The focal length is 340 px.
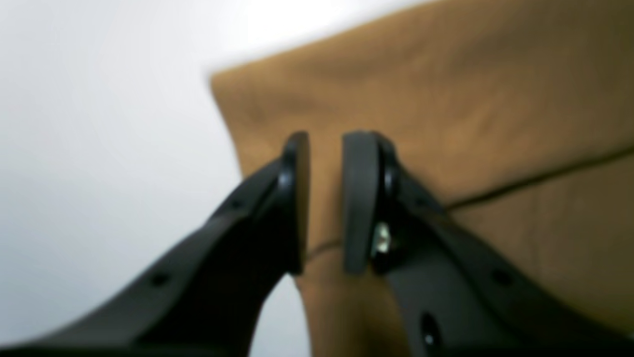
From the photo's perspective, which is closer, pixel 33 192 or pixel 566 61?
pixel 566 61

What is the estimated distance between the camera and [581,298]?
5.15 inches

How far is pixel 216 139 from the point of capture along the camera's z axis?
0.162 metres

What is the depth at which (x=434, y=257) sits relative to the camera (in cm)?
7.5

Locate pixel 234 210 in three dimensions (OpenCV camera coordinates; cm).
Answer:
(-2.1, 0.8, 8.7)

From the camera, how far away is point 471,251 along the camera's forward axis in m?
0.069

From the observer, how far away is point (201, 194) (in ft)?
0.549

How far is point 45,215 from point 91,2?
0.384 ft

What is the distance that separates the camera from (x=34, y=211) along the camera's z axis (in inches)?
7.77

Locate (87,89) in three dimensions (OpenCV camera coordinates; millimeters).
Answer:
(-118, -46, 180)

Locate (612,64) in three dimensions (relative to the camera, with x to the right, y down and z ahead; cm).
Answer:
(11.4, -4.4, 12.3)

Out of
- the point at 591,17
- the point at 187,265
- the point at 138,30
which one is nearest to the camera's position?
the point at 187,265

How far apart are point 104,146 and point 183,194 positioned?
0.170 feet

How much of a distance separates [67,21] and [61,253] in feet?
0.409

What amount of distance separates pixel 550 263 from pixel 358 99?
10.3 centimetres

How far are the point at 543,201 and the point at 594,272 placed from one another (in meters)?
0.035

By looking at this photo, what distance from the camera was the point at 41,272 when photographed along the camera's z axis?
20.2cm

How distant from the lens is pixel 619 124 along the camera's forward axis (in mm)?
123

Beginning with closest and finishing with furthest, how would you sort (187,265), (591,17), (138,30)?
(187,265), (591,17), (138,30)

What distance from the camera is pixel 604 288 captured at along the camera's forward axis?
0.423 feet

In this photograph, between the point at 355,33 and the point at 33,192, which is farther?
the point at 33,192

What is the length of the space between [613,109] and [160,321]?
16.2 cm

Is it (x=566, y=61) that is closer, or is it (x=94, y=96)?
(x=566, y=61)
